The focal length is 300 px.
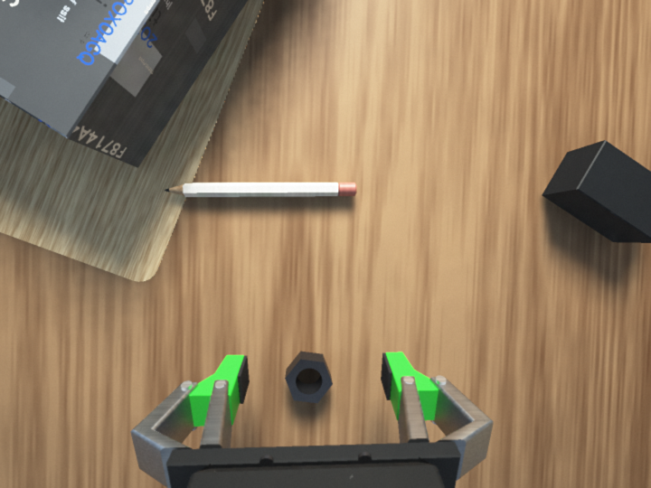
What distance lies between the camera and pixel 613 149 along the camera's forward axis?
18.2cm

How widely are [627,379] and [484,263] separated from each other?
135 mm

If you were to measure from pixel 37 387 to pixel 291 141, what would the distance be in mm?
220

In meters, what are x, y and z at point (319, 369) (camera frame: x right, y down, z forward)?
(-0.004, 0.077, 0.187)

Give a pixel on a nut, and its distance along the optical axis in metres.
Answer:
[310,389], 0.193 metres

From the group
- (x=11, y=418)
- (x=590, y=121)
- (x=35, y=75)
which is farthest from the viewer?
(x=590, y=121)

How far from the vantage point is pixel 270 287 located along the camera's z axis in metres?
0.197

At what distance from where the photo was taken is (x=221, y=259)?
194 mm

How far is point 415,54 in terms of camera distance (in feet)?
0.656

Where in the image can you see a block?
(605, 192)

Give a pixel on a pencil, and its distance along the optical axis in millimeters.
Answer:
(265, 190), 187 millimeters

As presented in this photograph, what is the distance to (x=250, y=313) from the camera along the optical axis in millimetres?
196

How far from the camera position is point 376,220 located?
20.1 centimetres

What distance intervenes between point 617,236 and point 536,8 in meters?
0.162

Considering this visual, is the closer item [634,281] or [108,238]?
[108,238]

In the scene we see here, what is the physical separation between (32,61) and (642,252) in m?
0.369

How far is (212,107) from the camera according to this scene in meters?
0.191

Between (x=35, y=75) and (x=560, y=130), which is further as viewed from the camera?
(x=560, y=130)

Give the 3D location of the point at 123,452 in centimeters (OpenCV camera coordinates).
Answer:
(-12.8, 13.2, 19.3)

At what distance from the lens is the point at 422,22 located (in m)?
0.200
